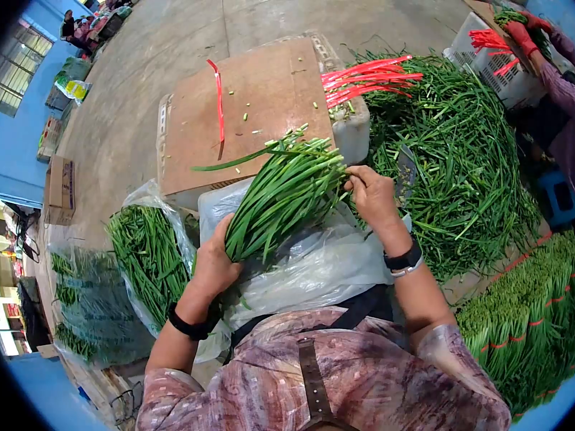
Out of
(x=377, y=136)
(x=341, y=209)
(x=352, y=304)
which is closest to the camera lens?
(x=352, y=304)

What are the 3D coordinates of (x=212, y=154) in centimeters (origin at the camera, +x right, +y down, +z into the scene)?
(-17.8, -14.1, 48.4)

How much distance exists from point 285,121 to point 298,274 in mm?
319

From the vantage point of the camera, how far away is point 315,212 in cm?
37.0

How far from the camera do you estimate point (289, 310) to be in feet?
1.193

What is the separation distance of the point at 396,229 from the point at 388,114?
20.07 inches

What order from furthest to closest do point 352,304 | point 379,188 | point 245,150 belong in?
point 245,150
point 352,304
point 379,188

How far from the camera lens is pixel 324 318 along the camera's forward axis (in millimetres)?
334

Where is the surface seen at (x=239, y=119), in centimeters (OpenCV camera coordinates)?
(-11.7, -22.4, 47.7)

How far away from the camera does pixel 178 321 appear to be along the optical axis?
0.288 m

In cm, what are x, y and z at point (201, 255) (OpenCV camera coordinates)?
(-13.6, 6.5, 32.8)

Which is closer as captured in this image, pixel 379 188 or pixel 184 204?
pixel 379 188

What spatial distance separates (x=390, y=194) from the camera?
1.002 feet

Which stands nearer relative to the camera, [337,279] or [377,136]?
[337,279]

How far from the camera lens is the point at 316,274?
0.358m

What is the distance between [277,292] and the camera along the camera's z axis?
0.361m

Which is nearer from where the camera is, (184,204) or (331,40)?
(184,204)

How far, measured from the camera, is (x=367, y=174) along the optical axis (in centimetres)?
31.1

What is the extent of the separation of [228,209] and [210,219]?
0.043 metres

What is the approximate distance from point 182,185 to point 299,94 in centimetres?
35.3

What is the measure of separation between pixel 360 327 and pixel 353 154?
44.3 cm

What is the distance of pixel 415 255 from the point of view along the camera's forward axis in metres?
0.296

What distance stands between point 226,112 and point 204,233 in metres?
0.298
